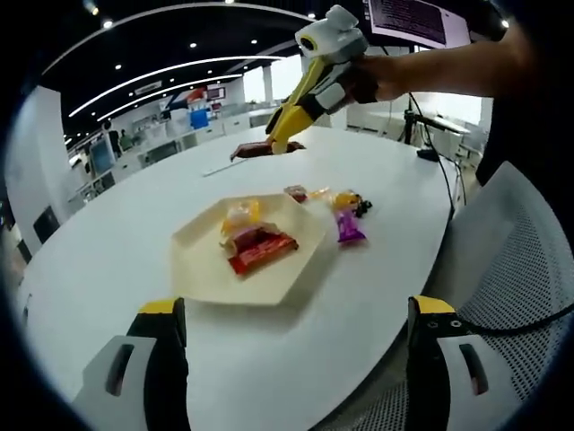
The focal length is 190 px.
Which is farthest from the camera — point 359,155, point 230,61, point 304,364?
point 230,61

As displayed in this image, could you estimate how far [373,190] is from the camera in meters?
0.372

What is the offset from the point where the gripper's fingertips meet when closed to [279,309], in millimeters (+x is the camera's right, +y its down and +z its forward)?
(-14, 45, 60)

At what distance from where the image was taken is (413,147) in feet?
2.190

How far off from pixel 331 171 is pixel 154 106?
7.395 m

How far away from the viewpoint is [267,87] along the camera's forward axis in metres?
5.140

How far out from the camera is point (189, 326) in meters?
0.163

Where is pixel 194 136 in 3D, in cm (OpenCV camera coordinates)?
(-130.4, -106.6, 203.9)

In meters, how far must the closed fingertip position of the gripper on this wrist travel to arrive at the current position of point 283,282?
0.086

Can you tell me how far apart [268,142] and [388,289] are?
0.222 metres

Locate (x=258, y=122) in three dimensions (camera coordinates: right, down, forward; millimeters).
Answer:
(-596, -1573, 2796)

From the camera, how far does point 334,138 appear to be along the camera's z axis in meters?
0.756

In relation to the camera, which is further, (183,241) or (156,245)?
(156,245)

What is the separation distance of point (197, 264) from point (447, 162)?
83.3cm

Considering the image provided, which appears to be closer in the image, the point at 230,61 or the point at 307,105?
the point at 307,105

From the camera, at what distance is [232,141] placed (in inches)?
34.79

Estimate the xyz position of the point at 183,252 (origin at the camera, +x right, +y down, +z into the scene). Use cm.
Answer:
(-16.4, 5.0, 24.2)

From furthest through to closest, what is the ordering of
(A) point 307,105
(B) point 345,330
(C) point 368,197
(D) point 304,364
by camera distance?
(C) point 368,197
(A) point 307,105
(B) point 345,330
(D) point 304,364

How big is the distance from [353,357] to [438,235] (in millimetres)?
236

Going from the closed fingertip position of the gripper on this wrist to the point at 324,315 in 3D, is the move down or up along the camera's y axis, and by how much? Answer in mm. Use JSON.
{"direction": "down", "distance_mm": 48}

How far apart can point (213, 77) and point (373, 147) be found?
7146 mm

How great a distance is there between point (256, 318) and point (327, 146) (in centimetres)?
62.6

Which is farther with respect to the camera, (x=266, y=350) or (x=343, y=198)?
(x=343, y=198)

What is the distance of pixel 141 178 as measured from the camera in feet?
2.113

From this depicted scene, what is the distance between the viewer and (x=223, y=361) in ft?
0.441

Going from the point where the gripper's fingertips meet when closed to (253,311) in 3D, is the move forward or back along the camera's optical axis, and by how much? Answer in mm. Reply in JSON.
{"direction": "forward", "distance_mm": 59}

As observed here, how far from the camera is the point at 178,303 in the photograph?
8.5 centimetres
